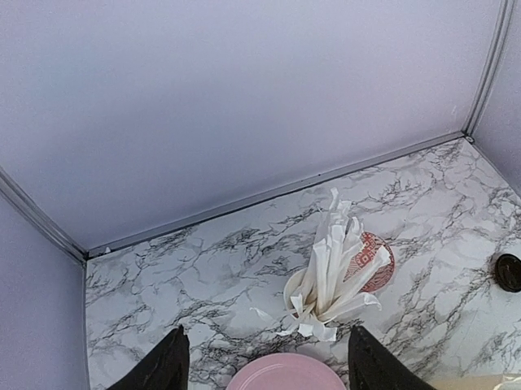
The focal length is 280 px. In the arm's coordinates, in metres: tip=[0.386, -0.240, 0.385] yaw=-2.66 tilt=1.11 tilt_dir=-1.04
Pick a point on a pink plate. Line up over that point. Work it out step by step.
Pink plate: at (278, 371)
Where the gripper would land: (293, 376)
Gap right in the image ≈ -0.025 m
Gap up in the image ≈ 0.008 m
Image right, in the arm's axes = (cos(yaw), sin(yaw)) = (cos(-2.66), sin(-2.66)) = (-0.886, -0.463)
Image up, in the arm's axes = (-sin(yaw), cos(yaw)) = (0.463, -0.886)
Move = gap right × image right + gap up × image up = -0.025 × (-0.886, -0.463) + 0.008 × (0.463, -0.886) = (0.026, 0.004) m
New position = tip + move = (0.386, -0.240) + (0.026, 0.004) = (0.412, -0.236) m
Distance to move = √(0.026² + 0.004²) = 0.026 m
Lined up before the move (within 0.02 m)? 0.026 ≥ 0.02, so no
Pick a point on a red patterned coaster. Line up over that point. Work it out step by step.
Red patterned coaster: at (371, 241)
Where the gripper would land: (293, 376)
Gap right in the image ≈ 0.155 m
Gap up in the image ≈ 0.220 m
Image right, in the arm's axes = (cos(yaw), sin(yaw)) = (cos(-2.66), sin(-2.66)) = (-0.886, -0.463)
Image up, in the arm's axes = (-sin(yaw), cos(yaw)) = (0.463, -0.886)
Move = gap right × image right + gap up × image up = 0.155 × (-0.886, -0.463) + 0.220 × (0.463, -0.886) = (-0.035, -0.267) m
New position = tip + move = (0.386, -0.240) + (-0.035, -0.267) = (0.351, -0.507) m
Distance to move = √((-0.035)² + (-0.267)²) = 0.269 m
Lined up before the move (within 0.02 m)? 0.269 ≥ 0.02, so no
